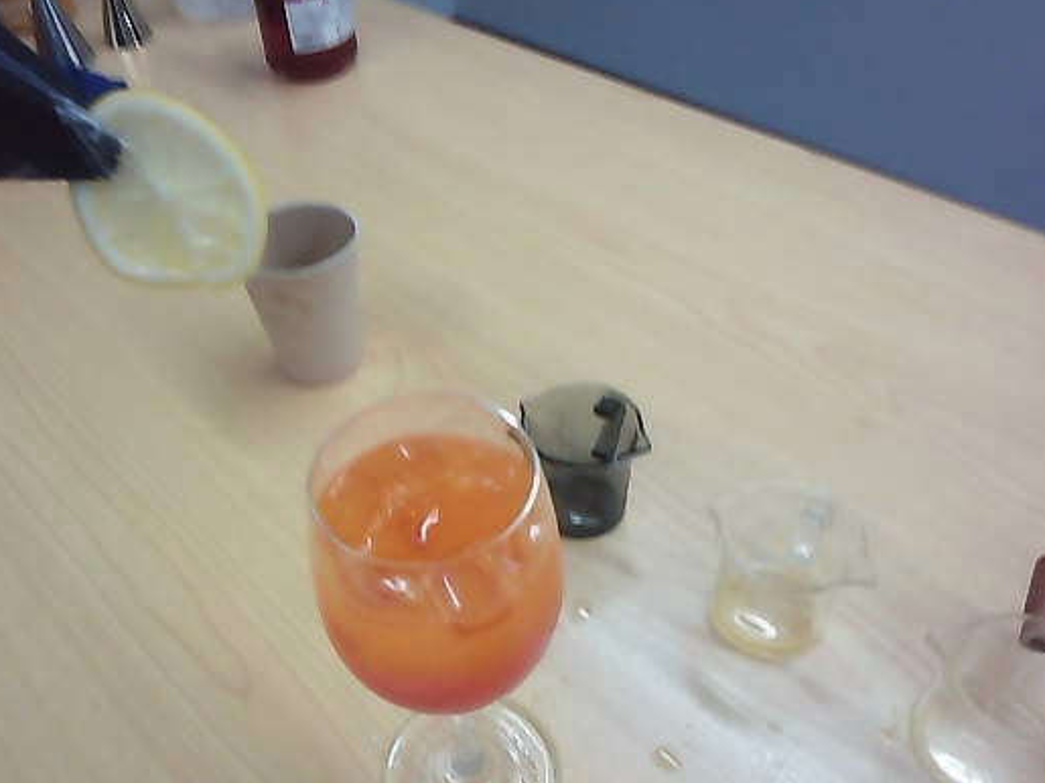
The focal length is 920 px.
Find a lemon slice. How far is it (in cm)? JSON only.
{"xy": [177, 218], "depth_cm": 22.9}
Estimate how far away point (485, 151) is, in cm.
75.5
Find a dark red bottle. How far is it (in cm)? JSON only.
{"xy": [309, 25], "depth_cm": 83.1}
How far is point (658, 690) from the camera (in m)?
0.418
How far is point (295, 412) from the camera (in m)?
0.566
